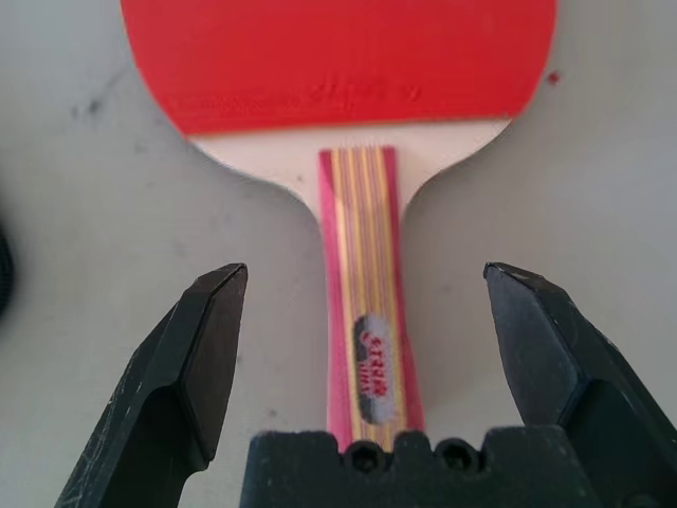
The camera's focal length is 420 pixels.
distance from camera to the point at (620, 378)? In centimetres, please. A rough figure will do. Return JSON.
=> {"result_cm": 7}
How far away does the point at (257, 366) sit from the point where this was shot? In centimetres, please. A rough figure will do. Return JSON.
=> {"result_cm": 13}
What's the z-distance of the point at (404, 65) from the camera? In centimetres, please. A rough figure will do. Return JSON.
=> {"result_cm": 12}
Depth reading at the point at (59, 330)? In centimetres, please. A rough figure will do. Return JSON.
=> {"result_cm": 14}
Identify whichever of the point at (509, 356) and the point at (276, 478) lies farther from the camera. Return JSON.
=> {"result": "point at (509, 356)"}
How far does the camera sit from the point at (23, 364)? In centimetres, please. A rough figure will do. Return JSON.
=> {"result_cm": 13}
